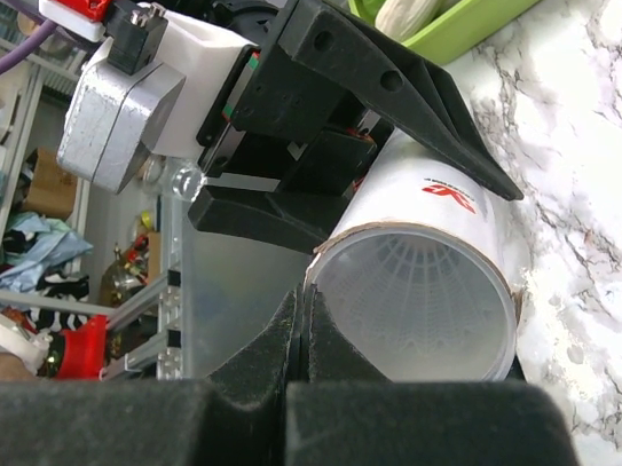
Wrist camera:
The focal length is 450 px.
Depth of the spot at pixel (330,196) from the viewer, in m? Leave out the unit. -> 0.258
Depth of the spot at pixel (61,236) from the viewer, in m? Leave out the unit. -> 1.994
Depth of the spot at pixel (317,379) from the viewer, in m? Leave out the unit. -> 0.076
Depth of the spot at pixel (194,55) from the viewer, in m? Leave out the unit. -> 0.172
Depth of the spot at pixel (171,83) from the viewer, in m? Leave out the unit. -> 0.161
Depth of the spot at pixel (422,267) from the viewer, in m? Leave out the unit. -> 0.168
